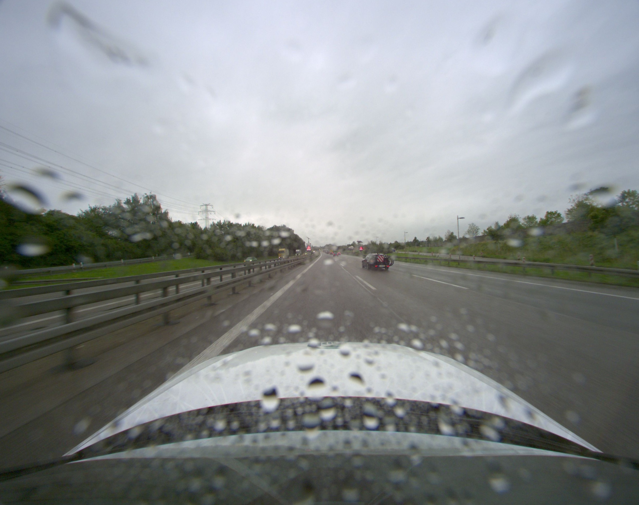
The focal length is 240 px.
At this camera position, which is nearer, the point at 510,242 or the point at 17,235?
the point at 17,235

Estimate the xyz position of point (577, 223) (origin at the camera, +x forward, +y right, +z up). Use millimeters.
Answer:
(32932, 34994, 3795)

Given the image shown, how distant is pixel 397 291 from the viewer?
9.14 metres

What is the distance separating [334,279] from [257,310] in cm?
791

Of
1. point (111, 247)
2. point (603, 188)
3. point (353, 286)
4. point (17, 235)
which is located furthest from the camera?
point (111, 247)

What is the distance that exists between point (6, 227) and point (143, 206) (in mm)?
26983

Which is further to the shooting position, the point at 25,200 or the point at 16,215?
the point at 25,200

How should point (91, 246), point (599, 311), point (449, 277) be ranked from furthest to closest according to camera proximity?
point (91, 246) > point (449, 277) > point (599, 311)

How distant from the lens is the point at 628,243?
24.0 metres

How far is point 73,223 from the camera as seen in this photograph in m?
41.8

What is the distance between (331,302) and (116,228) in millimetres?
72486

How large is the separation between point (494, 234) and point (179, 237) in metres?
83.0

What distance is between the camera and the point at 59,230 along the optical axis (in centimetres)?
3991

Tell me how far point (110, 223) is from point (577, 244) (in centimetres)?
8355

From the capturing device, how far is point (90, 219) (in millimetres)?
52192

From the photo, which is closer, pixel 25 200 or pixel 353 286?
pixel 353 286

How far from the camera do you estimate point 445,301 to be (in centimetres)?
727

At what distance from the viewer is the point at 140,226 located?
59.0 meters

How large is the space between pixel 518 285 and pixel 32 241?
55.3 metres

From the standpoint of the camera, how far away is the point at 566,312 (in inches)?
224

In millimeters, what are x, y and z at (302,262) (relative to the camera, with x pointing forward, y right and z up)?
(32623, -2978, -1612)

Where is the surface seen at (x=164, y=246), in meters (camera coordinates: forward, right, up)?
(69.78, -46.56, 1.30)

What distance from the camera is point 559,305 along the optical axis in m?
6.61
